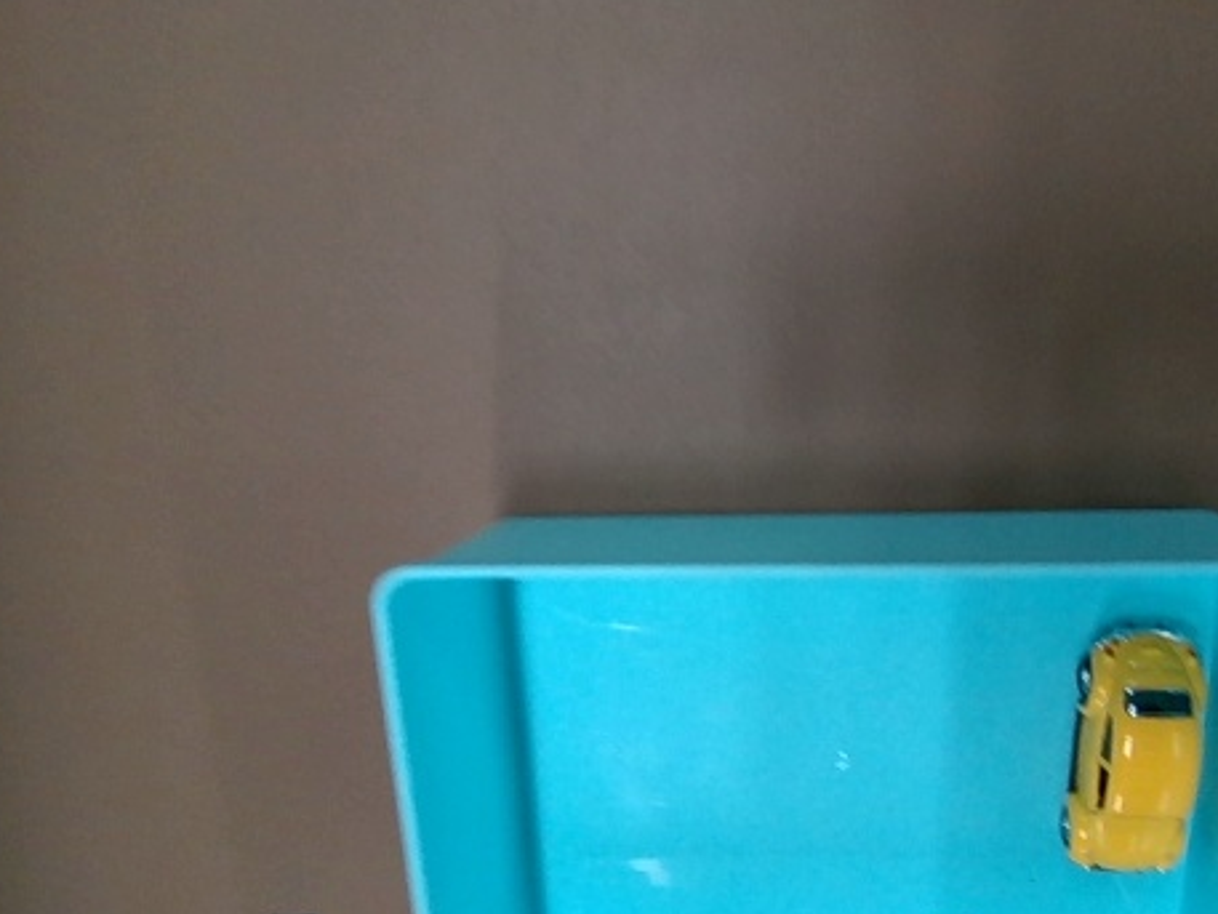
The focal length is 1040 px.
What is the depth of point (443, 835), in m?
0.40
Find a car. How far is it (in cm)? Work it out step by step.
Position in the image: (1131, 795)
Edges: (1123, 869), (1151, 629)
Span in pixels = sqrt((1151 - 1123)^2 + (869 - 629)^2) = 242 px
Actual span: about 9.8 cm
Distance = focal length * actual span / span in pixels = 1040 * 9.8 / 242 = 42.1 cm
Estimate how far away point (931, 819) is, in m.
0.45
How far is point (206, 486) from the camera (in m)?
0.44
